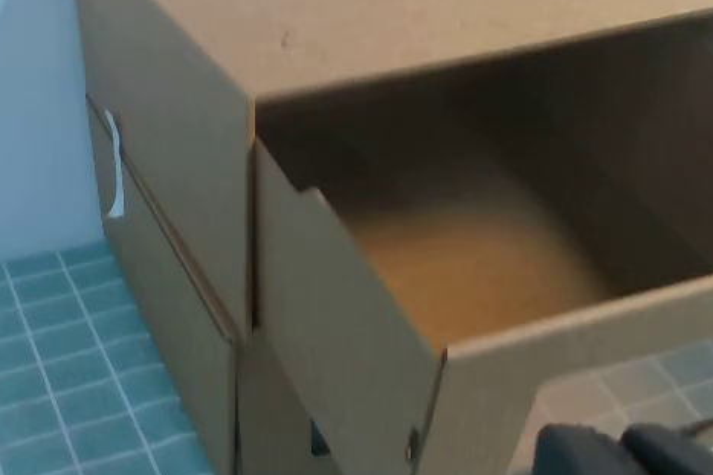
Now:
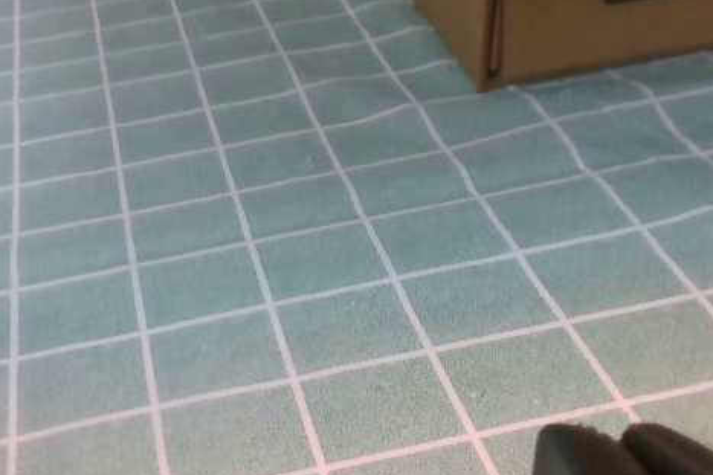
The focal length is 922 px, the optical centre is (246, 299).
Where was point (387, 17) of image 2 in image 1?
[159, 420]
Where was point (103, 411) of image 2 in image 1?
out of view
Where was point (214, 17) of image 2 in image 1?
[18, 417]
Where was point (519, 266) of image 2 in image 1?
out of view
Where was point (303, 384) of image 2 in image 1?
out of view
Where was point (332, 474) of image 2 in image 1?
out of view
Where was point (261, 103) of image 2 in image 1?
out of view
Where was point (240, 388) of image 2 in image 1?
out of view
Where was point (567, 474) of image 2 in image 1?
on the gripper
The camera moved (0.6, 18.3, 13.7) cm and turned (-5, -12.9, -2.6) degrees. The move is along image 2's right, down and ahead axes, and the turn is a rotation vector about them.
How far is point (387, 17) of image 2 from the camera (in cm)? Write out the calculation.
In image 1: (159, 420)
Lens distortion: small
With the camera's turn undone = (159, 420) rotated by (5, 12.9, 2.6) degrees = (364, 340)
Shift in y = 340 − 17 = 323 px
Pixels from centre = 340 − 299 = 41 px
Depth = (focal length × move down − pixels from centre × move ahead) / shift = (922 × 18.3 − 41 × 13.7) / 323 = (16872.6 − 561.7) / 323 = 16310.9 / 323 = 50.5 cm
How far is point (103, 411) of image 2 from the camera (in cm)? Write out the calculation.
In image 1: out of view, so can't triangulate
Depth ≈ 30.3 cm
